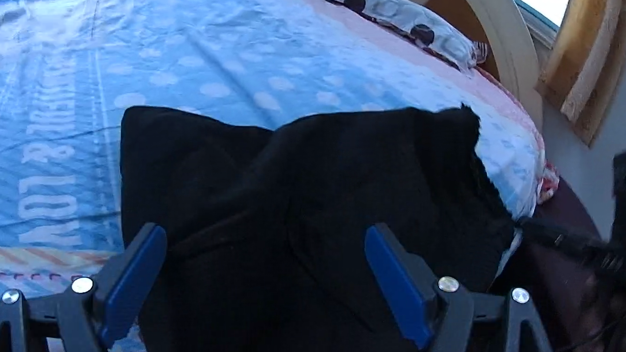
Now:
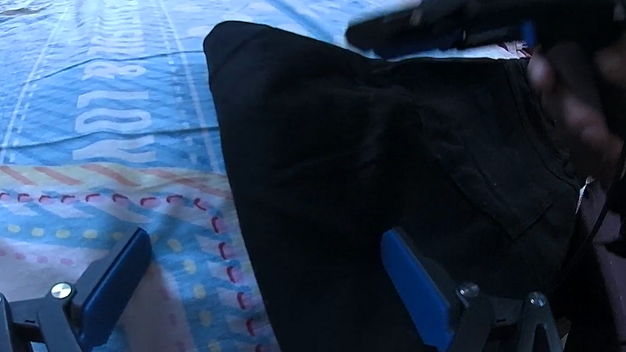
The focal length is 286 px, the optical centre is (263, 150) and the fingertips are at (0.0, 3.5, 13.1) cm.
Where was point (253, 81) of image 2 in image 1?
[150, 170]
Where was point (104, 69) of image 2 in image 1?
[39, 152]
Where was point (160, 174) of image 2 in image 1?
[84, 256]
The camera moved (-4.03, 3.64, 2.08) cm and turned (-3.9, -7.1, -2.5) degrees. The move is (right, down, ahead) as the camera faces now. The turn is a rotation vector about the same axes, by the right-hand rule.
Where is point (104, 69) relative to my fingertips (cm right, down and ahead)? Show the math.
Match in image 1: (39, 152)
Lens distortion: too large to triangulate
Depth by eye ≈ 17.1 cm
Right of the camera ≈ -11.0 cm
Down from the camera ≈ -5.6 cm
From the fingertips = (right, down, depth) - fingertips = (-11.0, -5.6, 17.1) - (0.0, 3.5, 13.1) = (-11.0, -9.1, 4.0) cm
Would closing now pinch that exact spot? no
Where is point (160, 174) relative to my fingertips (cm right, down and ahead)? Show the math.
Match in image 1: (84, 256)
Lens distortion: too large to triangulate
Depth by eye ≈ 12.7 cm
Right of the camera ≈ -4.8 cm
Down from the camera ≈ 1.1 cm
From the fingertips = (right, down, depth) - fingertips = (-4.8, 1.1, 12.7) - (0.0, 3.5, 13.1) = (-4.8, -2.4, -0.4) cm
Would closing now pinch that exact spot? no
